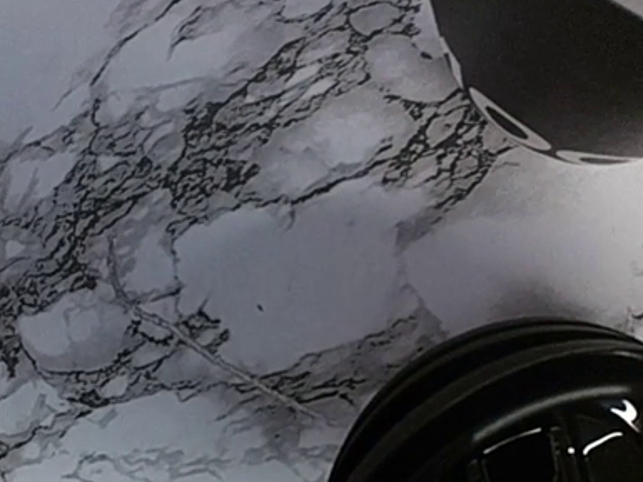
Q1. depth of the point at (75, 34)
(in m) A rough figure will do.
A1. 0.15 m

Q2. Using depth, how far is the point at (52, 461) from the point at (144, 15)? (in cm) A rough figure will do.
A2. 14 cm

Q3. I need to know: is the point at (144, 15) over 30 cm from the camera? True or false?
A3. false

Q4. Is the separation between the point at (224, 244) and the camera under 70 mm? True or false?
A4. false

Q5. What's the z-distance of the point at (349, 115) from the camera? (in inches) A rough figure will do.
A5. 5 in

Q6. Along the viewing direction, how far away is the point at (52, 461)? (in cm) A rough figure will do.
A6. 15 cm

